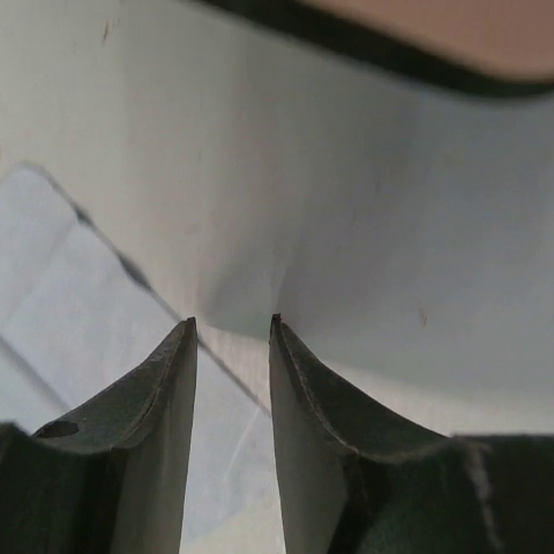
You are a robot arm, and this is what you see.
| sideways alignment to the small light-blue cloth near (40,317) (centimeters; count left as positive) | 7 |
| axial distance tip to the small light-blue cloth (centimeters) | 2 |
